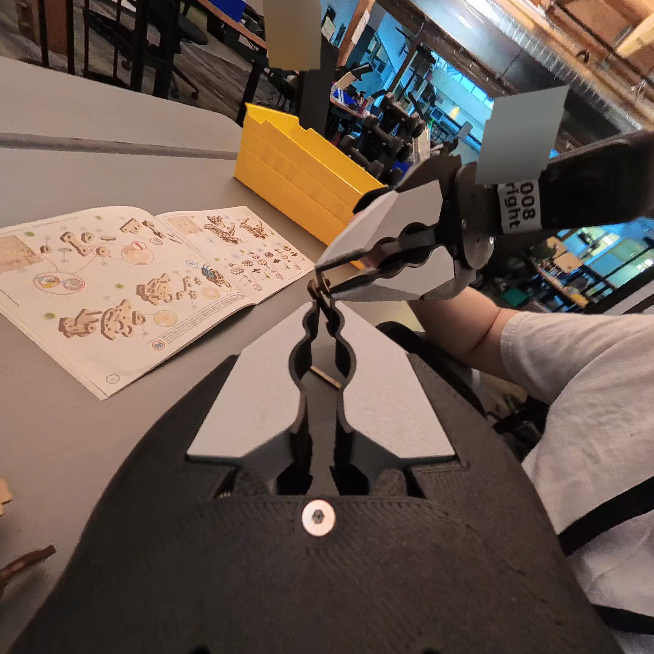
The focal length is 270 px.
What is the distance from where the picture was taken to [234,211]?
386 mm

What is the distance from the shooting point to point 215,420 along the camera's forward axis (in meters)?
0.073

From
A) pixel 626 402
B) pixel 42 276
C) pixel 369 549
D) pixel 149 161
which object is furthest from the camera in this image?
pixel 149 161

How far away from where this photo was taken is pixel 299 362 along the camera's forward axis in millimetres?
99

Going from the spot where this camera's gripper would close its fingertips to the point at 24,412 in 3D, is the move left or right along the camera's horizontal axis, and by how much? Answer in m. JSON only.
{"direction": "left", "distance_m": 0.153}

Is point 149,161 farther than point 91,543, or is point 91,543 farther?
point 149,161

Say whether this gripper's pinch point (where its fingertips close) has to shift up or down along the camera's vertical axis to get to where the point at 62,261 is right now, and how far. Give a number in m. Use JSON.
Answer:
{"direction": "up", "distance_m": 0.032}

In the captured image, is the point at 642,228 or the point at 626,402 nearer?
the point at 626,402

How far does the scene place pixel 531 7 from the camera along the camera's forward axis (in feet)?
12.322

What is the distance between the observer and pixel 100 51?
2.266 metres

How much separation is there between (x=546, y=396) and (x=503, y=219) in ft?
0.834

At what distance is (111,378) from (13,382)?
0.134 feet

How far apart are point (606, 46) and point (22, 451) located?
6.468 m

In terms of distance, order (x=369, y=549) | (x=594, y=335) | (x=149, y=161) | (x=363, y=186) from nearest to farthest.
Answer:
(x=369, y=549), (x=594, y=335), (x=149, y=161), (x=363, y=186)

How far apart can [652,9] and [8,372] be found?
6.622m

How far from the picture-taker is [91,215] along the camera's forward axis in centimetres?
22.5

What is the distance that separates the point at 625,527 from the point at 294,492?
253 mm

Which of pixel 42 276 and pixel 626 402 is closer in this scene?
pixel 42 276

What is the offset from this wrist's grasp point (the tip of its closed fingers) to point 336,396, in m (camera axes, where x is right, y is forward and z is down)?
(0.009, 0.107, 0.080)

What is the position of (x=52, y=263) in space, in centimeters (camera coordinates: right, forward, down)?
(-19.0, 19.0, -4.4)

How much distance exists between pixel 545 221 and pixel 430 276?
0.086 meters

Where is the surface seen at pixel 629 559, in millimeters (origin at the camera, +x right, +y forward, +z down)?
(218, 198, 168)

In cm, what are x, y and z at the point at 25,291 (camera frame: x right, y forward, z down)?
(-19.0, 17.3, -2.2)

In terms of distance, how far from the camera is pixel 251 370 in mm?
89

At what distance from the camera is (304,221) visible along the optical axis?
464mm

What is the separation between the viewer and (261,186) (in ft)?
1.477

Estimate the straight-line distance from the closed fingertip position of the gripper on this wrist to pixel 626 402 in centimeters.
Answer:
29.6
